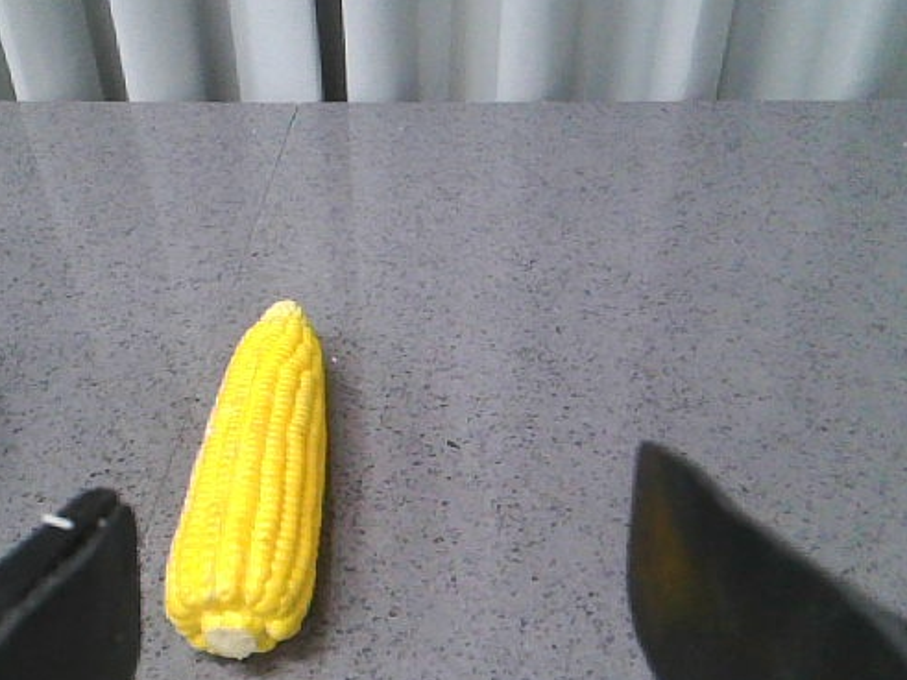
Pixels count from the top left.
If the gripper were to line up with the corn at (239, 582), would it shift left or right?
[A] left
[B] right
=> A
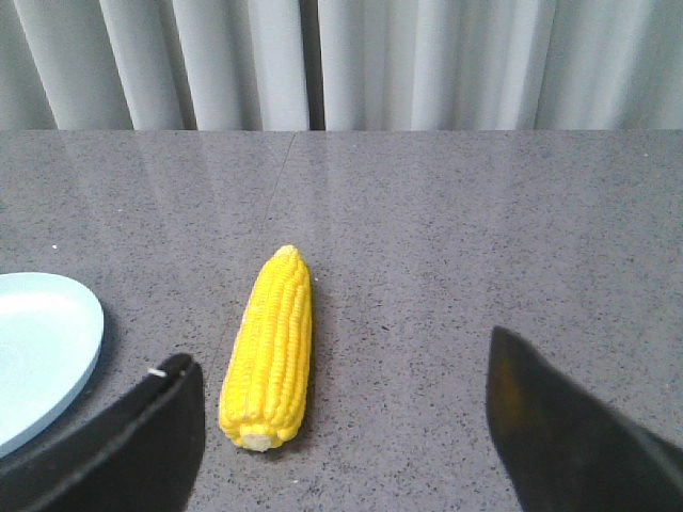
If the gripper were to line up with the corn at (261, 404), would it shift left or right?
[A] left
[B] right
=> A
